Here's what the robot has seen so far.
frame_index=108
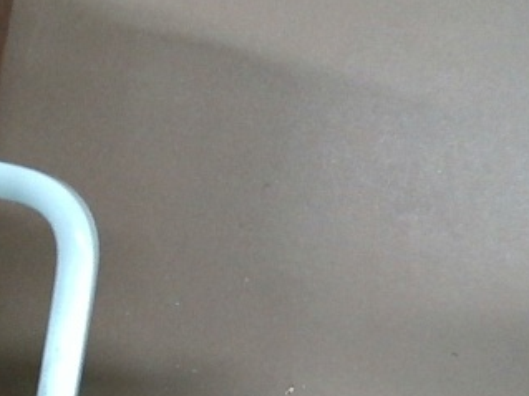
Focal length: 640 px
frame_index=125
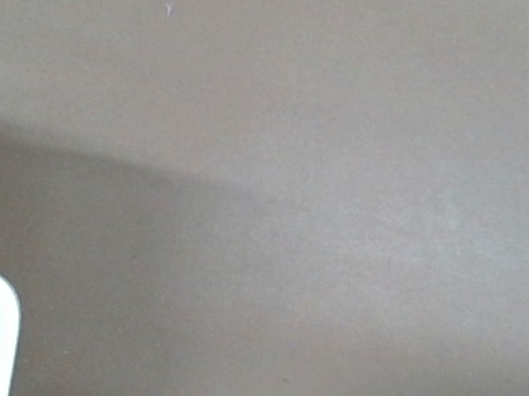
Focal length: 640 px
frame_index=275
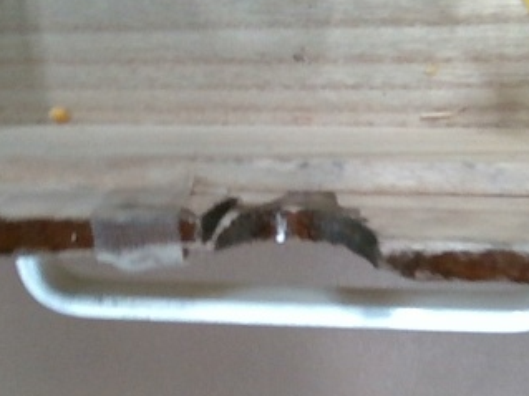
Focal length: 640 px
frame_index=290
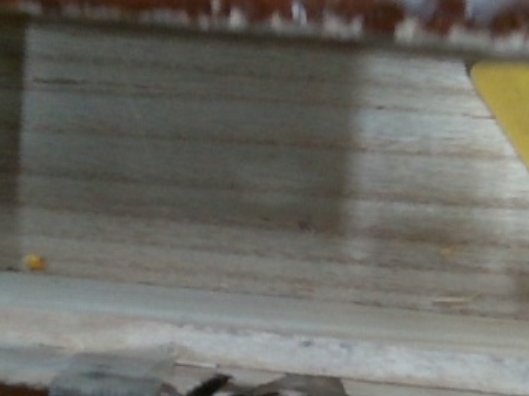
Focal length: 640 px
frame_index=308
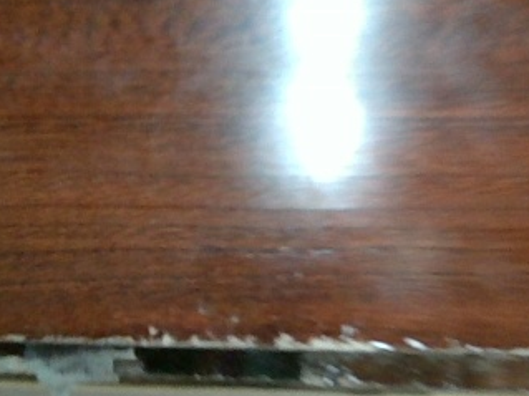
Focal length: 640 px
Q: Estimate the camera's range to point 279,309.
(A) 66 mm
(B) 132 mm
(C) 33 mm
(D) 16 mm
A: (B) 132 mm
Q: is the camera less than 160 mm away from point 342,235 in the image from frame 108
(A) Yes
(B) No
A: (B) No
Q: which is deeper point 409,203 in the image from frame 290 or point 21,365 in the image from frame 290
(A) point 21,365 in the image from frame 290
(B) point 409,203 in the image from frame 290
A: (B) point 409,203 in the image from frame 290
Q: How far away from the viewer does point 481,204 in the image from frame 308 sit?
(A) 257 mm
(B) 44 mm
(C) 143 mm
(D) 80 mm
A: (C) 143 mm
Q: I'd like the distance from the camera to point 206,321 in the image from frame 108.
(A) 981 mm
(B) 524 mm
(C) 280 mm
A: (C) 280 mm
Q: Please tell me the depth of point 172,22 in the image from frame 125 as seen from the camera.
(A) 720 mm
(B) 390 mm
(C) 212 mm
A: (B) 390 mm
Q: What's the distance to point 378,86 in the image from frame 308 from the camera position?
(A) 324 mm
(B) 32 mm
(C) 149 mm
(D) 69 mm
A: (C) 149 mm
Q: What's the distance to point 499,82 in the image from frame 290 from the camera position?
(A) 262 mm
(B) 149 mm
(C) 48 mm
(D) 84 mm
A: (B) 149 mm
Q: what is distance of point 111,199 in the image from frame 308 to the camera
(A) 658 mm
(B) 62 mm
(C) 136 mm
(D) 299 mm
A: (C) 136 mm
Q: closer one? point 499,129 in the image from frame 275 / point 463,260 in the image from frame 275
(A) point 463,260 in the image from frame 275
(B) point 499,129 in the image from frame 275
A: (A) point 463,260 in the image from frame 275
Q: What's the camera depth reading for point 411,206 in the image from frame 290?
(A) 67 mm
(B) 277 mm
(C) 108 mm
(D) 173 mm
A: (D) 173 mm
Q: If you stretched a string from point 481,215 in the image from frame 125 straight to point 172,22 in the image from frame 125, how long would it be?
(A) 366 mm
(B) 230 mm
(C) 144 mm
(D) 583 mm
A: (B) 230 mm
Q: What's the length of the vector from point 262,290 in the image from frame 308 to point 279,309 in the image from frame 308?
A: 5 mm.
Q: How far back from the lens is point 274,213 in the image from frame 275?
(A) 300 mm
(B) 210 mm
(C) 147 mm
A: (C) 147 mm
